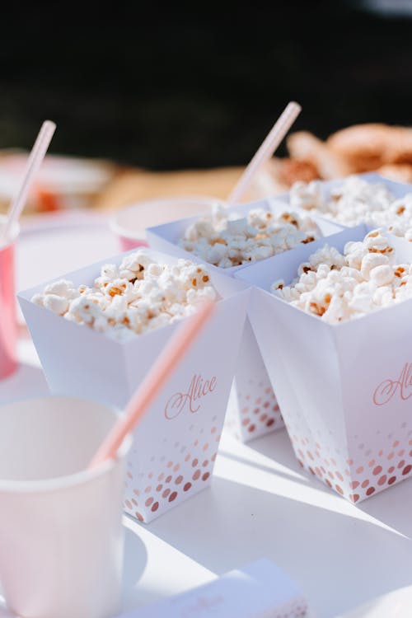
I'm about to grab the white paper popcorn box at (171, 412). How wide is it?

8.2cm

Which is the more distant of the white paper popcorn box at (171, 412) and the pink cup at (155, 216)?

The pink cup

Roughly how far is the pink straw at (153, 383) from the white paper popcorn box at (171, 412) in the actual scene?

10.6cm

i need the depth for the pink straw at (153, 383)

52.8cm

